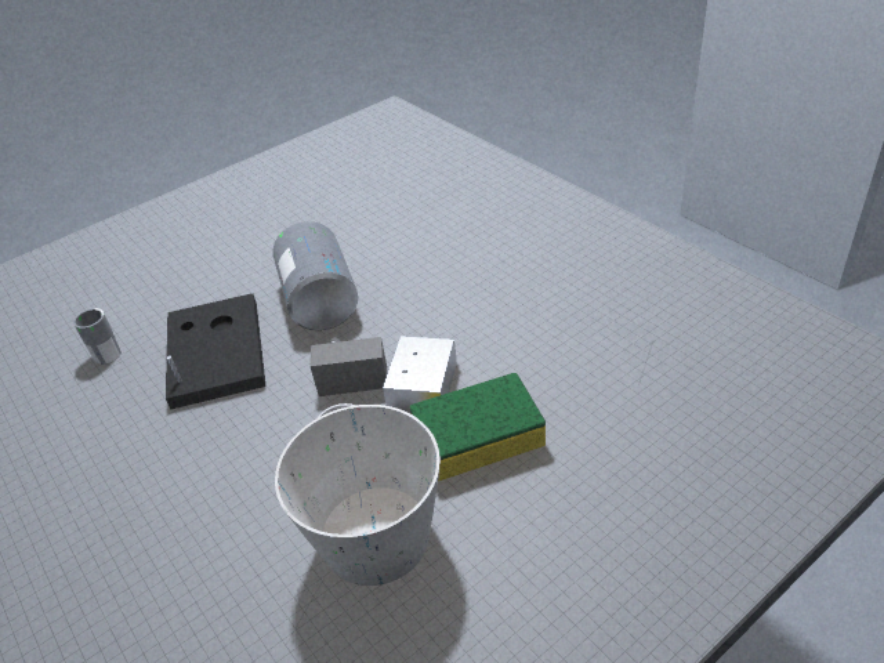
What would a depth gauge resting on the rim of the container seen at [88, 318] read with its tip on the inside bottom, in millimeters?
45mm.
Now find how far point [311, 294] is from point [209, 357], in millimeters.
122mm.
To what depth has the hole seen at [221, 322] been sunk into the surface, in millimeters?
9mm.
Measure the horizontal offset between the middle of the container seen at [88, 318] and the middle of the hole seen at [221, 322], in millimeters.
126mm.
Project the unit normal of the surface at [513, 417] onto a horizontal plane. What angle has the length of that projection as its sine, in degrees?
0°.
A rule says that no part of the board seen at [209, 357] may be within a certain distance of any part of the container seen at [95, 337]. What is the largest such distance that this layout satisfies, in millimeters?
53mm.
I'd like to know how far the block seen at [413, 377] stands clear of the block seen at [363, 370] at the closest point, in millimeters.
6mm.
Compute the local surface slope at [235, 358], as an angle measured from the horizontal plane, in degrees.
0°.
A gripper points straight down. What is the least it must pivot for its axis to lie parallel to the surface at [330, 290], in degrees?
0°.
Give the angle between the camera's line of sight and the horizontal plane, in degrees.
42°.
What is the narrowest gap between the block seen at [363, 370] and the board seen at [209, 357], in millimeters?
54mm.
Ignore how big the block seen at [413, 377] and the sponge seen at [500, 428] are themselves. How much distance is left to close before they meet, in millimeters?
5mm.
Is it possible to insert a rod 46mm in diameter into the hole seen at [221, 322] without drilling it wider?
No.
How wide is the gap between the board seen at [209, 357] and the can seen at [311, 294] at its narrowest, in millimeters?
35mm.
